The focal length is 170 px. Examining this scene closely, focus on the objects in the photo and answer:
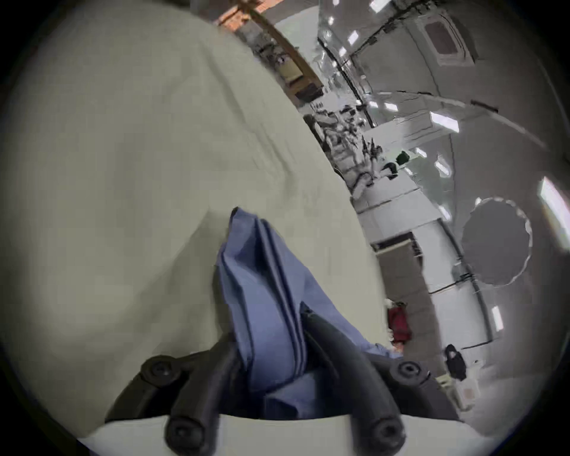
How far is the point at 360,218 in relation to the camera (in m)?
3.496

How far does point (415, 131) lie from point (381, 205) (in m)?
3.818

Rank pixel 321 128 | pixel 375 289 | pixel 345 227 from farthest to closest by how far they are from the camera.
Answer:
1. pixel 321 128
2. pixel 375 289
3. pixel 345 227

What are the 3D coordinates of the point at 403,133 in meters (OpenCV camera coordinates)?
(4.100, -3.304, 4.285)

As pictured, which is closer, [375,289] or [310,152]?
[310,152]

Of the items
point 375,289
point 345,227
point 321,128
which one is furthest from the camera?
point 321,128

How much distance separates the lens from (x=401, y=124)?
4.156 metres

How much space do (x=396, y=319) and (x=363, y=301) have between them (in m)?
0.698

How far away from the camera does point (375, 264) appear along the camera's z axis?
1157mm

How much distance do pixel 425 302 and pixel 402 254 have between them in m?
0.505

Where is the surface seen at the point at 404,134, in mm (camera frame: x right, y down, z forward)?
(4117, -3248, 4311)

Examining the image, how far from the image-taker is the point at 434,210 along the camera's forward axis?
2333 millimetres

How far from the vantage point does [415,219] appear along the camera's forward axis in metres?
2.513

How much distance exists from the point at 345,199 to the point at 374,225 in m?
2.662

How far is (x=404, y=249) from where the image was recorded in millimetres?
1276

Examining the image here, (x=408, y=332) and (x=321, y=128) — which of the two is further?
(x=321, y=128)

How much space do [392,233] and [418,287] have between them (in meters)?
2.011

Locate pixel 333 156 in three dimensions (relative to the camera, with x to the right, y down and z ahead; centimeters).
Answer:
(141.4, -212.1, 458.5)

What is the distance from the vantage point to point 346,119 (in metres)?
2.966

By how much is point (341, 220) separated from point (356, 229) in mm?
351

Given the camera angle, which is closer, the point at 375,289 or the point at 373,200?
the point at 375,289

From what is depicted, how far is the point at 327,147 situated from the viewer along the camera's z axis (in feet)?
14.371

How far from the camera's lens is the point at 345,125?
3.046 metres
